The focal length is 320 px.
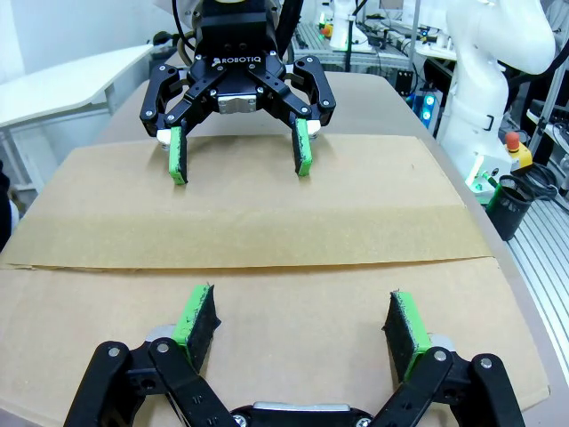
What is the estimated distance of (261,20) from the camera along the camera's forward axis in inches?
8.22

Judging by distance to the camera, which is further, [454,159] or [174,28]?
[174,28]

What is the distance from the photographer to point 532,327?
9.53 inches

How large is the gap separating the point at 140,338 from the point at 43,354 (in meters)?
0.057

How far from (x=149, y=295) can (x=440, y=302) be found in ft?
0.500

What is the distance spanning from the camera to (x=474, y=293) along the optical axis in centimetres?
15.8

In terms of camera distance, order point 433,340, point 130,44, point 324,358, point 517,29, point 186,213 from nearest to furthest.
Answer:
point 433,340
point 324,358
point 186,213
point 517,29
point 130,44

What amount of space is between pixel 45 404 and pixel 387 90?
0.744m

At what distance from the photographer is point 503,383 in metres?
0.073

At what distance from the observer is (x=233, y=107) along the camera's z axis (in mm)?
242

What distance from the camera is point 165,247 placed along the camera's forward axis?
0.179 m

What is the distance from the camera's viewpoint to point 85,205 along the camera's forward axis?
7.95 inches

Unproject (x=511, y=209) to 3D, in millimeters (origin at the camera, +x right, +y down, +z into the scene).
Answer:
(420, -16, 497)

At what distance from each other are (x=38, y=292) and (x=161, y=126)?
0.145m

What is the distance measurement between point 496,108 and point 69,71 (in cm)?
134.0

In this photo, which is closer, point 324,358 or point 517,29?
point 324,358

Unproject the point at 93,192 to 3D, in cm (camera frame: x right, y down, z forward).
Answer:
(-14.5, -1.9, 21.3)

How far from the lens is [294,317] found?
0.151 m

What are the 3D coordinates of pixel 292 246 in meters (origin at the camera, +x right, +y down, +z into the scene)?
(0.004, 0.016, 0.181)

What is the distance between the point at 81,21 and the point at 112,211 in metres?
2.158

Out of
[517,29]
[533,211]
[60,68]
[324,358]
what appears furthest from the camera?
[60,68]

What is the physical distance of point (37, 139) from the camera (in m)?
1.228
